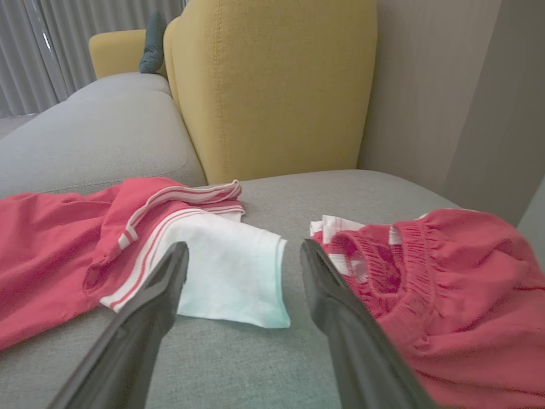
Q1. How far is the white sleeve at (228, 267) from me, looking through this camera? (Unit: cm) No need to be exact. Just the number.
A1. 17

Q2. What's the range from the camera to the spot at (328, 175)? (Unit: cm) No need to be exact. Just the number.
A2. 44

Q3. Find the real distance, not the image one, between the spot at (244, 338) and the white sleeve at (228, 267). (Unit: cm) No need to be exact. Just the number.
A3. 5

Q4. How far off is the spot at (328, 175) from the spot at (134, 109)? (Unit: cm) No need to be exact. Just the number.
A4. 77

Q5. is the spot at (103, 44) more distant from the lens than the spot at (14, 90)
True or false?
A5. false

Q6. At what distance from the camera does the spot at (43, 200) appear? (Unit: cm) No need to be exact. Just the number.
A6. 25

Q7. Tell me the distance from the camera to the spot at (425, 244). (Unit: cm) No need to be exact. Just the number.
A7. 20

Q8. please estimate depth for the spot at (244, 338)
(Unit: cm) No need to be exact. Just the number.
A8. 17

